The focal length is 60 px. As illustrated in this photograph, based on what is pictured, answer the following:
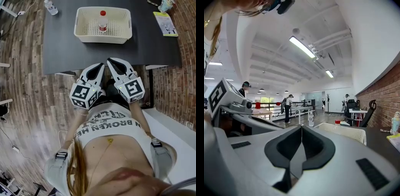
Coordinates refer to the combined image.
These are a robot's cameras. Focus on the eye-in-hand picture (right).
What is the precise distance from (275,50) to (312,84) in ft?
15.068

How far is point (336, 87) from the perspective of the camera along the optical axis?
4.493 m

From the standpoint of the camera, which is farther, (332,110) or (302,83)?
(302,83)

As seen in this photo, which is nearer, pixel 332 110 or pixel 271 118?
pixel 271 118

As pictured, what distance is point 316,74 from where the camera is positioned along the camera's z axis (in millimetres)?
4738

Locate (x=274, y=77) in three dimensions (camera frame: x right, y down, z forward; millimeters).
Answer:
(-2745, -2061, 5201)

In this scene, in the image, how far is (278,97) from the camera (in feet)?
18.935

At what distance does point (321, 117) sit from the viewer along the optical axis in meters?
3.754

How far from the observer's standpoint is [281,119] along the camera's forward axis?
327.1 cm

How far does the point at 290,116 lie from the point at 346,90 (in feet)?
15.413

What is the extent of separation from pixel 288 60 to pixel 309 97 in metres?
4.106

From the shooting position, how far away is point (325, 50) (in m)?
1.994

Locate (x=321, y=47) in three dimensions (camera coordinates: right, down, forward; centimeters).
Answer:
(61.3, -165.3, 144.9)

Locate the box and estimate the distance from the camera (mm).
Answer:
(347,132), 344 mm

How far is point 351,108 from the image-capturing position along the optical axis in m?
2.420

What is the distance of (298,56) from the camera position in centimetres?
266.9

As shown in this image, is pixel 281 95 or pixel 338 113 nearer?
pixel 338 113

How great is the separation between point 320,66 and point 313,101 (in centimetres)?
279.8
